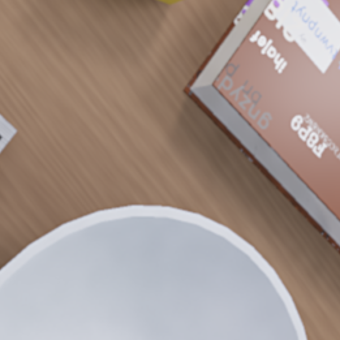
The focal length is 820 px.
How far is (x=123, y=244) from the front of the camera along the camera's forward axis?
0.257 metres

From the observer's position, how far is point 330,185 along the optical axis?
302mm

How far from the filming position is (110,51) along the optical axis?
27.6 centimetres

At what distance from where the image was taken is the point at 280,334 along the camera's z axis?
0.904ft

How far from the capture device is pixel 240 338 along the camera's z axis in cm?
28.2

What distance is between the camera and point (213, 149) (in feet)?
0.975
